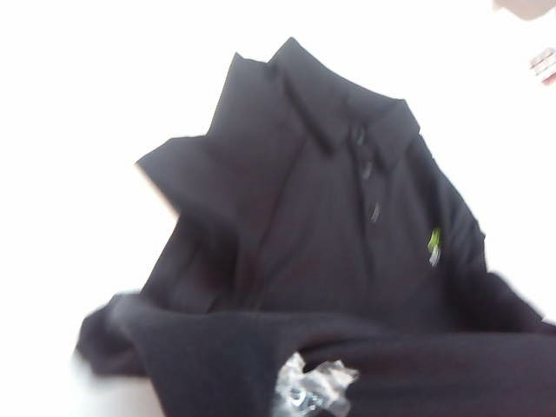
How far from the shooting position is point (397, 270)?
0.348 meters

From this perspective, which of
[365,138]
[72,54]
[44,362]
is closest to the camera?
[44,362]

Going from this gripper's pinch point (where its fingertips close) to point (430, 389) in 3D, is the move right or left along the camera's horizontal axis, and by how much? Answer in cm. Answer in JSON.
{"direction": "right", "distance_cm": 8.5}

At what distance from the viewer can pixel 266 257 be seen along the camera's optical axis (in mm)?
285

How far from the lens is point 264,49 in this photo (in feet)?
1.304

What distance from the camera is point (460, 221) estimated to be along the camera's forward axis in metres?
0.435

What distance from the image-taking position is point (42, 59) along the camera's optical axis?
0.896 feet

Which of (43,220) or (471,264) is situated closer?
(43,220)

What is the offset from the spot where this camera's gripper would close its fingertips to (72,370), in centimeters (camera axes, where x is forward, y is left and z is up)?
(12.2, 10.7, -5.0)

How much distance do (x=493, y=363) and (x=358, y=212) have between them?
16.2 centimetres

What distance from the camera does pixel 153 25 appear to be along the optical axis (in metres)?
0.336

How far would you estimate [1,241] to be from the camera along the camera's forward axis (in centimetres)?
22.0

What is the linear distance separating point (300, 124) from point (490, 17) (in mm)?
665

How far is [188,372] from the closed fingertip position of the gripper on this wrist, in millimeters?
76

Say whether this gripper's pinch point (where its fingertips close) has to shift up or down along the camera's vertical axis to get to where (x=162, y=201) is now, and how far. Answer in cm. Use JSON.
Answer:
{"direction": "up", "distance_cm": 4.4}

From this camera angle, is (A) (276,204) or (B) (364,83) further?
(B) (364,83)

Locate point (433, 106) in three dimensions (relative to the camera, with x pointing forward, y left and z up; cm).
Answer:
(53.6, -20.0, 14.0)

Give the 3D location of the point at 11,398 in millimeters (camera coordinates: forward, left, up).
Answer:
(198, 138, -96)

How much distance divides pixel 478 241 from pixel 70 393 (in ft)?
1.332

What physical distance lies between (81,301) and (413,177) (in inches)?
13.00

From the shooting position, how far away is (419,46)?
583 mm

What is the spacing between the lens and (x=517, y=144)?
634 mm

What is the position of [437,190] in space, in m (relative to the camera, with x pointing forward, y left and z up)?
(0.431, -0.166, 0.021)

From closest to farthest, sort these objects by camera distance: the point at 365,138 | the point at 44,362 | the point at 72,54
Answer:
the point at 44,362 → the point at 72,54 → the point at 365,138

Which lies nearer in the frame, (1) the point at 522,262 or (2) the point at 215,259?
(2) the point at 215,259

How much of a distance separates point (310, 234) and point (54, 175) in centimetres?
18.1

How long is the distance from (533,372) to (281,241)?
0.182 meters
